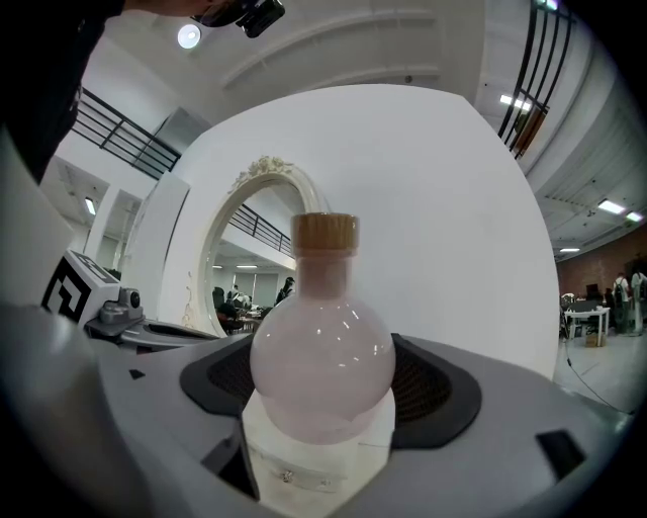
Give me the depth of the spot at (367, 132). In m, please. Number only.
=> 0.415
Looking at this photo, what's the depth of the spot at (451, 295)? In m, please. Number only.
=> 0.244
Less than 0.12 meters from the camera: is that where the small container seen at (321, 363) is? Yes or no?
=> yes
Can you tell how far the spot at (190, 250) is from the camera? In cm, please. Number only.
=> 53.1
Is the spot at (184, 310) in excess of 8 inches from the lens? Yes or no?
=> yes
